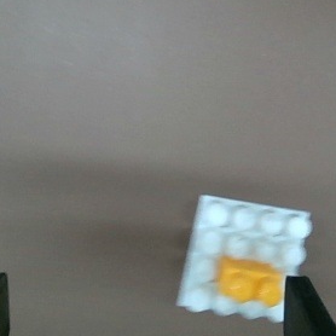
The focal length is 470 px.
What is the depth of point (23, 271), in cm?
50.1
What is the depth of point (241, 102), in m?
0.53
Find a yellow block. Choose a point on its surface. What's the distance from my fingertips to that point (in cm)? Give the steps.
Where the fingertips would meet: at (148, 286), depth ≈ 16.4 cm
Yellow block: at (253, 279), depth ≈ 50.1 cm
Forward = object depth − fingertip depth = 50.1 − 16.4 = 33.7 cm
Right of the fingertips ≈ 9.1 cm
Down from the fingertips ≈ 12.1 cm
Total distance = √(forward² + right² + down²) = √(33.7² + 9.1² + 12.1²) = 36.9 cm
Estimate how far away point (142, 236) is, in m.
0.52
